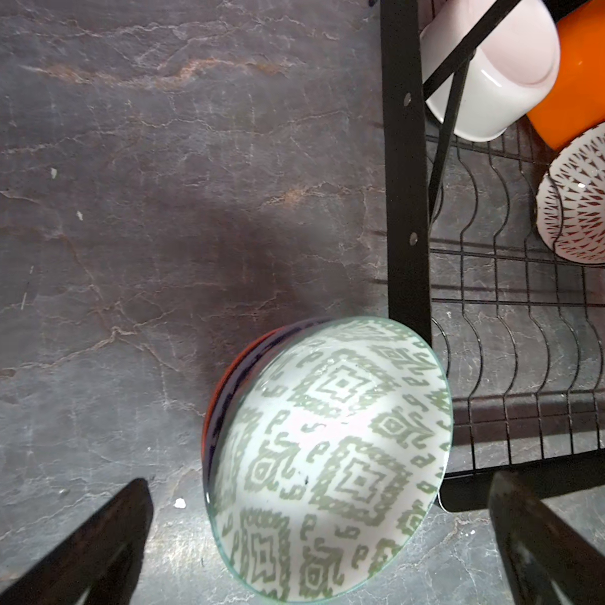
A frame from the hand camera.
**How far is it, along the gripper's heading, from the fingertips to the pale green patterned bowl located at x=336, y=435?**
7.2 cm

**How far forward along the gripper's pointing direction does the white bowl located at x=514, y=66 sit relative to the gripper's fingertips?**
23.1 cm

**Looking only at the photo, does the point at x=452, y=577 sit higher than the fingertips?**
no

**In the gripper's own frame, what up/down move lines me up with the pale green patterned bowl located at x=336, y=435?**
down: 5.5 cm

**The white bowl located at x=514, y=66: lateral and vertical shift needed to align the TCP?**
right: 14.5 cm and up: 12.0 cm

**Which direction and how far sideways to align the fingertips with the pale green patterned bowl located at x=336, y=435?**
right: 1.0 cm

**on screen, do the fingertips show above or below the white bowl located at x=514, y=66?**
below

